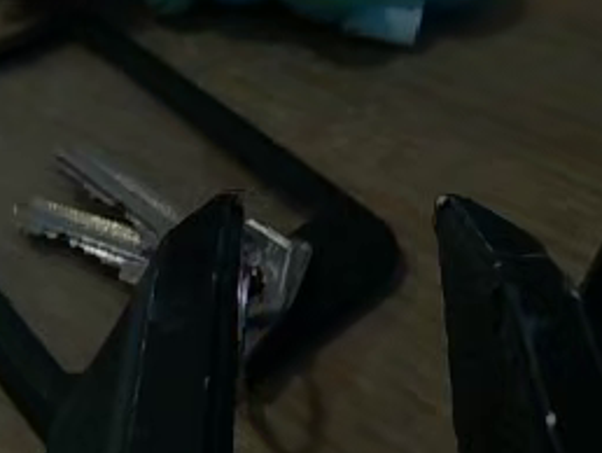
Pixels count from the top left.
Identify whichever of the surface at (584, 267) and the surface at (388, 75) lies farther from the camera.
the surface at (388, 75)
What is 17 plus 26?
It's 43
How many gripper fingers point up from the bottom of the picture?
Two gripper fingers point up from the bottom.
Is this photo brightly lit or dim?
It is dim, with much of the scene in dark shadow.
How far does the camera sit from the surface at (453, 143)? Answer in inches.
8 inches
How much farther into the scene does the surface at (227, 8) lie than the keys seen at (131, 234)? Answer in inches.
2 inches
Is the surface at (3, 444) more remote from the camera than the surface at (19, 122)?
no
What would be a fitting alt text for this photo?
Metal keys and a black angular frame lie on a brown wood-like surface, seen between dark gripper fingers.
